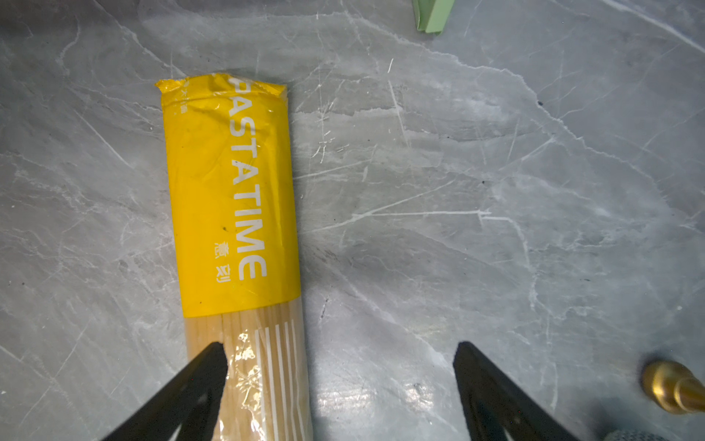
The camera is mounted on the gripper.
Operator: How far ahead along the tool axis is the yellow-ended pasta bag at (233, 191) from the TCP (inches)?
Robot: 3.1 in
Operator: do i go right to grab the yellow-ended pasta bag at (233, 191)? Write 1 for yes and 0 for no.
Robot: 0
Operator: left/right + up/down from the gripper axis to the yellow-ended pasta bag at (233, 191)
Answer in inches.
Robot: 2.5 in to the left; 1.2 in up
